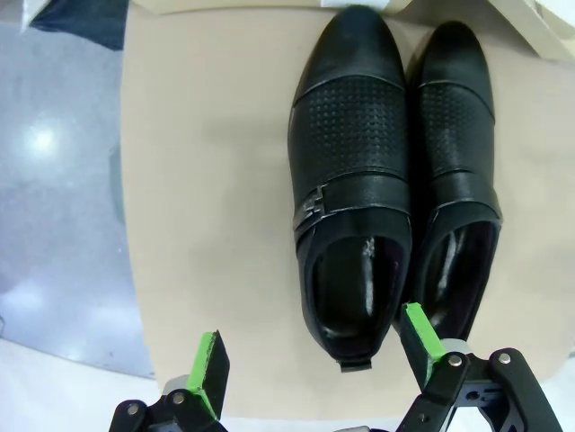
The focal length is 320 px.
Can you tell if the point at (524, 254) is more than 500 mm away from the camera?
No.
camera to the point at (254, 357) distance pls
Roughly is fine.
~330 mm.
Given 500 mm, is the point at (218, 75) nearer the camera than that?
Yes.
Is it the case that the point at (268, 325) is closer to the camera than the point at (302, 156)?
No.
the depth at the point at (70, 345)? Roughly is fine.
~1352 mm.
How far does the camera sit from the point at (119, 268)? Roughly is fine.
~1212 mm.
